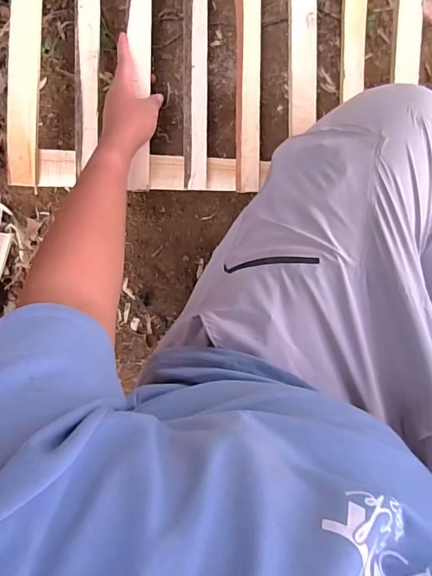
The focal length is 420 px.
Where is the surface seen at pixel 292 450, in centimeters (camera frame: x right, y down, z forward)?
(5.2, 10.9, 31.4)

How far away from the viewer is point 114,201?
1.572 feet

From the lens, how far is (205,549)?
0.678ft

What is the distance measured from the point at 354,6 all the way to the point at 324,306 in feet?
1.522

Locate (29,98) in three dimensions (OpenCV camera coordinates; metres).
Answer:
(-0.276, -0.280, 0.571)

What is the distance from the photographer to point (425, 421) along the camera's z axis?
1.430ft

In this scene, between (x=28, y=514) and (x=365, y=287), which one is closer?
(x=28, y=514)

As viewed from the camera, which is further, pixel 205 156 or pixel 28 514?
pixel 205 156

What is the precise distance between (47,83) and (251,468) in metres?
0.694

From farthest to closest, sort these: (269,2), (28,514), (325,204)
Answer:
(269,2)
(325,204)
(28,514)

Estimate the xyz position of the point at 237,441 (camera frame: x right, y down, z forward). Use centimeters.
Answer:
(1.3, 9.2, 27.9)

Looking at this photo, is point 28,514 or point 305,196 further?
point 305,196

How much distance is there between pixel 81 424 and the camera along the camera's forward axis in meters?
0.237

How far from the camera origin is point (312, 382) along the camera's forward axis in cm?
45.1

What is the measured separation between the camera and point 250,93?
597mm

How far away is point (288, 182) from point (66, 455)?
14.14 inches

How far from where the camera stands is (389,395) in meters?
0.453

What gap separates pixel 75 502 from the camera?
19.5 cm

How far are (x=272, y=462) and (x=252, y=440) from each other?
0.054ft

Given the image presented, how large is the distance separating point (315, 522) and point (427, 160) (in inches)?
14.82

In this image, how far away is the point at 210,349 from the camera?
1.476 ft

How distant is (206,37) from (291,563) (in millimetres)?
609

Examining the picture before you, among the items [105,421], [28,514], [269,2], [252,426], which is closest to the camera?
[28,514]
